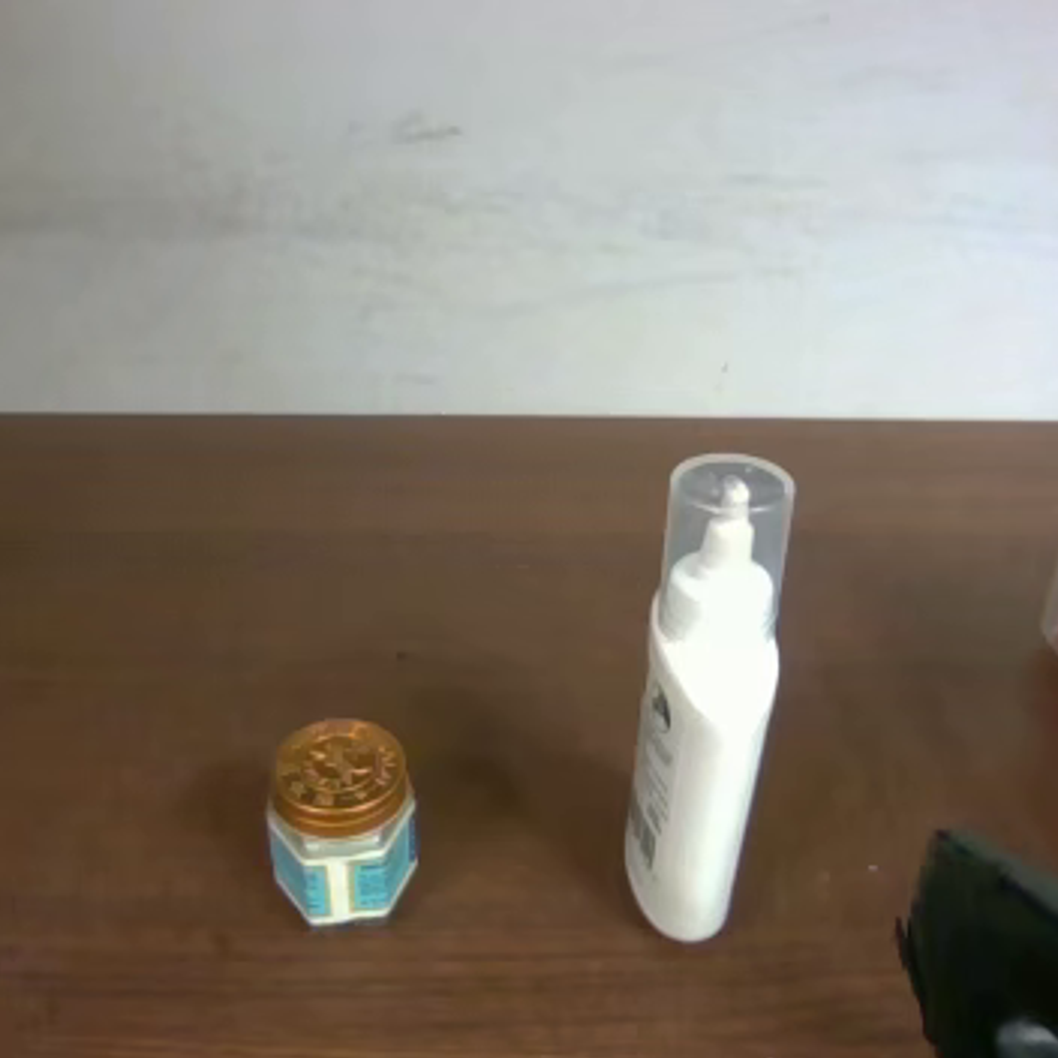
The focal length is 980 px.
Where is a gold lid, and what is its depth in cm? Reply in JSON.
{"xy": [341, 785], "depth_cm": 27.3}
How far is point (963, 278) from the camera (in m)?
0.58
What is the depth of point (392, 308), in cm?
60.2
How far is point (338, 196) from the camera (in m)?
0.57
